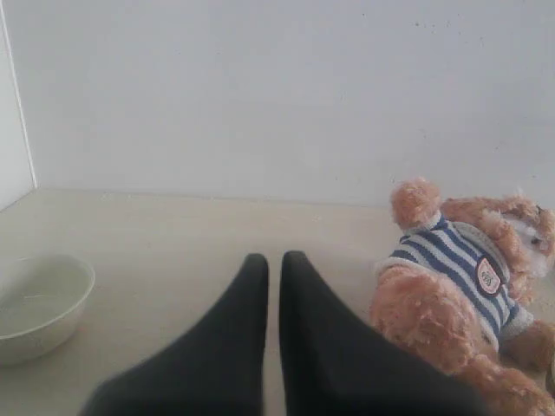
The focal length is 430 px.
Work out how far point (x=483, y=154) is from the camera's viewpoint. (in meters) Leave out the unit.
0.650

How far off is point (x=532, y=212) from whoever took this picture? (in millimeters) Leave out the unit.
432

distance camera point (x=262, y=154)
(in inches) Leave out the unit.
26.7

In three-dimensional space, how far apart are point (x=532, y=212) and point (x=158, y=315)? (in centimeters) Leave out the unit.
39.5

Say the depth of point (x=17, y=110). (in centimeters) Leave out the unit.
66.3

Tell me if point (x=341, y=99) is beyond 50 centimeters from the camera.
yes

